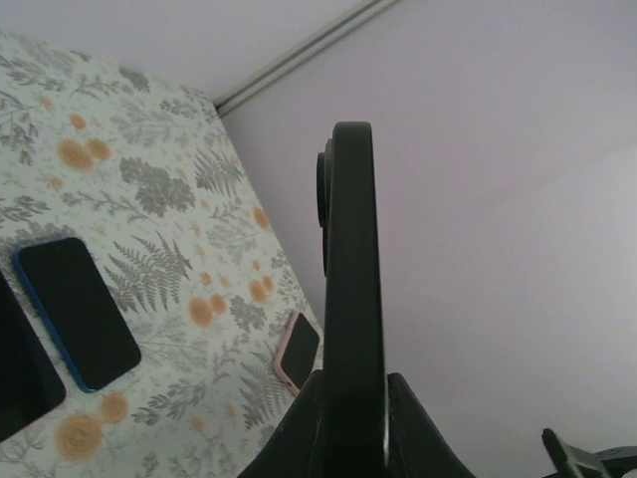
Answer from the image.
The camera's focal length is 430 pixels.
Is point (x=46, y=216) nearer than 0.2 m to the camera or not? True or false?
False.
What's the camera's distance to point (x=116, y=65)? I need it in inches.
25.8 in.
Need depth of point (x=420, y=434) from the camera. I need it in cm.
6.2 cm.
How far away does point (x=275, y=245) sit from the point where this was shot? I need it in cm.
83.5 cm.
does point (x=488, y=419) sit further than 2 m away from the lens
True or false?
False.
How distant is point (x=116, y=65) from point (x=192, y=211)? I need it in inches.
9.5 in.
